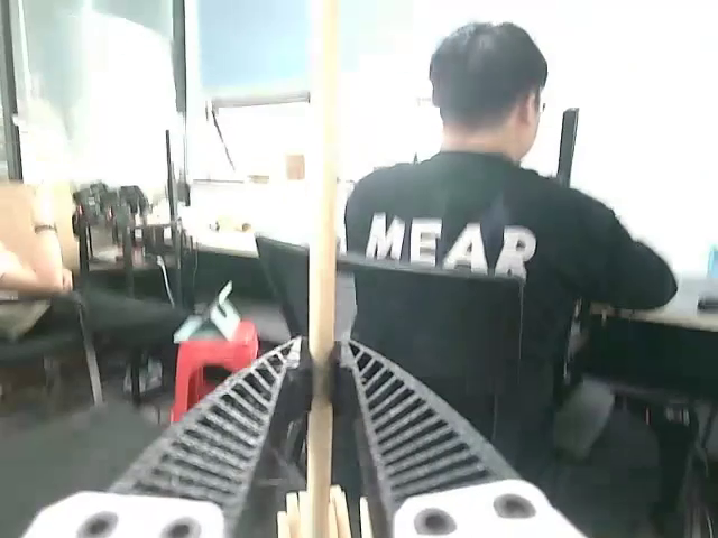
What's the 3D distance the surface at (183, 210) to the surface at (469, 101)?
Roughly 155.7 cm.

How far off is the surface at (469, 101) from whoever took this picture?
Roughly 74.6 cm.

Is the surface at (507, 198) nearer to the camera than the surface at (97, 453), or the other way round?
The surface at (97, 453).

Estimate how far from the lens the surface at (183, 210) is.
Roughly 205.0 cm.

